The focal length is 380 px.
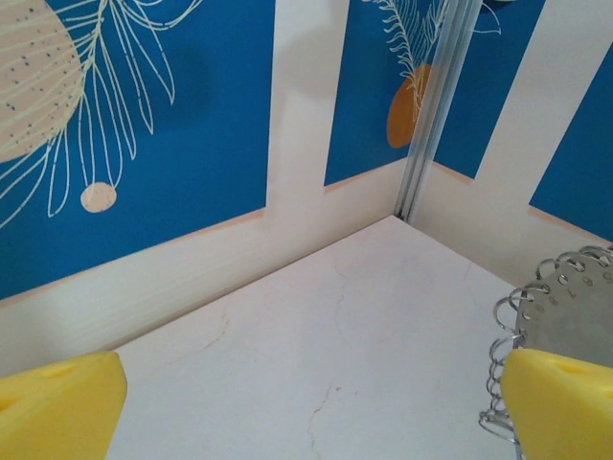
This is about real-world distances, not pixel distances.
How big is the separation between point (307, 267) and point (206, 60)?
1.253 ft

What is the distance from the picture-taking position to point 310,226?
696 millimetres

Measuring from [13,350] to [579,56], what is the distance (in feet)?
2.827

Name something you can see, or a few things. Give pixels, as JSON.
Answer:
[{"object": "grey perforated plate", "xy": [575, 307]}]

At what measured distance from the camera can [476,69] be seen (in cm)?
68.5

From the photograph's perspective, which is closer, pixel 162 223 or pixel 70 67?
pixel 70 67

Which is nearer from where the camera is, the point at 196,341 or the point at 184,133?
the point at 184,133

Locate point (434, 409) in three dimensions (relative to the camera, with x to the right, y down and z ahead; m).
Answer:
(0.162, 0.229, 0.475)

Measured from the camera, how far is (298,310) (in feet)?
1.929

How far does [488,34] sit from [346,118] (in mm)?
301

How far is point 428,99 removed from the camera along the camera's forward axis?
2.436ft

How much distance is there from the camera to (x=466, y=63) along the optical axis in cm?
69.5

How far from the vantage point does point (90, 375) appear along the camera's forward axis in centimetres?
8.1

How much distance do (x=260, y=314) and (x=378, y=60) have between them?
44.2 centimetres

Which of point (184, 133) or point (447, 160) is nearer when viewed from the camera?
point (184, 133)

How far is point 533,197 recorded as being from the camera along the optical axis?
681 mm

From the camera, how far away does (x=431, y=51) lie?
0.684 metres

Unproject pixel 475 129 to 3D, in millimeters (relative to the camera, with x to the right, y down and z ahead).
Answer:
(324, -191, 721)
